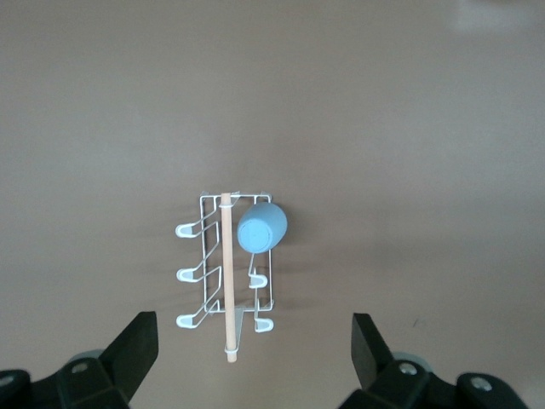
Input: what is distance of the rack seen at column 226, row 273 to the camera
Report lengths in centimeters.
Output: roughly 47.2 centimeters
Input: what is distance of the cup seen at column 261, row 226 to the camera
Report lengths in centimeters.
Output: roughly 48.0 centimeters
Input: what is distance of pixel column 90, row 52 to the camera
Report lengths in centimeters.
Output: roughly 60.0 centimeters
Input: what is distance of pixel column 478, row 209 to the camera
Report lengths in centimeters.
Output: roughly 65.4 centimeters
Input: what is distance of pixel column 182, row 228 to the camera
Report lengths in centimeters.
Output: roughly 48.6 centimeters
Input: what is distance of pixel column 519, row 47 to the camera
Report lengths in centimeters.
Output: roughly 62.4 centimeters
